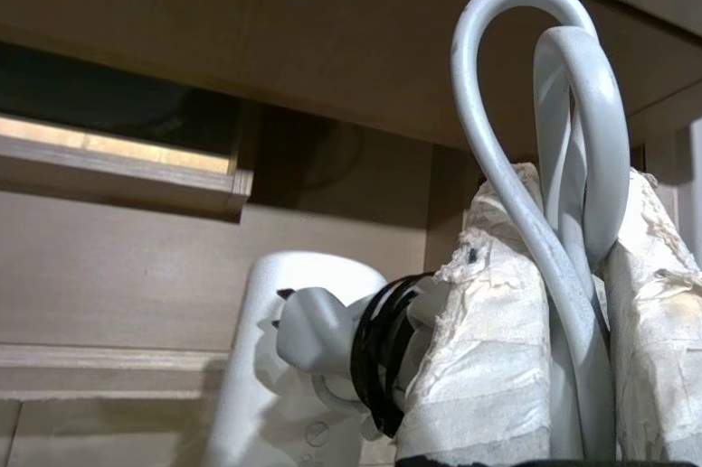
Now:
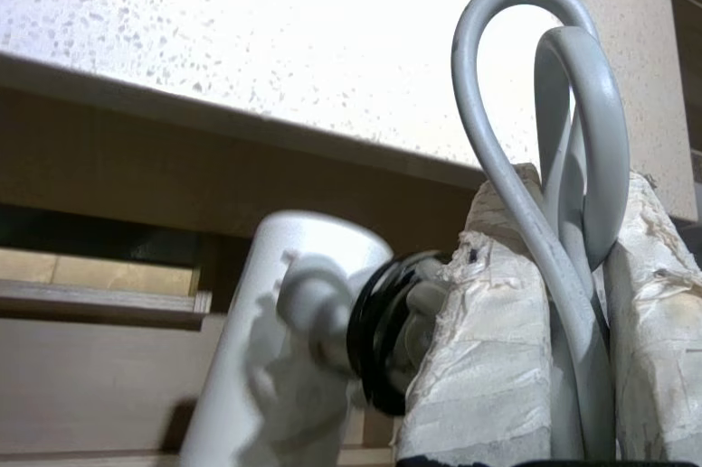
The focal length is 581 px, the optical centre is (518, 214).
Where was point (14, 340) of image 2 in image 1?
[32, 218]
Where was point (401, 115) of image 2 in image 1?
out of view
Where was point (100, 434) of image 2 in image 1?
[130, 330]
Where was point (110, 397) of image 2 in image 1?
[140, 290]
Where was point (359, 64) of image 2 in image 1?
out of view
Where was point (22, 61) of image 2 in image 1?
out of view
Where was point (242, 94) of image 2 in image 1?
out of view
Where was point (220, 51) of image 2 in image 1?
out of view
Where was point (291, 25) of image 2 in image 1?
out of view
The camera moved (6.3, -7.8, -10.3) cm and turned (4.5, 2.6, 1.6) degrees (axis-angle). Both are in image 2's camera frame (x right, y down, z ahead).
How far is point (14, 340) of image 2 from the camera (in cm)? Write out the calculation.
Same point in image 1: (32, 218)
Lens distortion: small
Corrected for the turn = (32, 218) rotated by (-4.5, -2.6, -1.6) degrees = (-16, 279)
Shift in y = 279 - 340 = -61 px
Pixels from centre = 279 - 214 = 65 px
Depth = (focal length * move down - pixels from centre * move ahead) / shift = (581 * (-7.8) - 65 * (-10.3)) / (-61) = (-4531.8 - (-669.5)) / (-61) = -3862.3 / (-61) = 63.3 cm
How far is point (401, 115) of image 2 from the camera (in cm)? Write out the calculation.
Same point in image 1: out of view, so can't triangulate
Estimated depth: about 38.8 cm
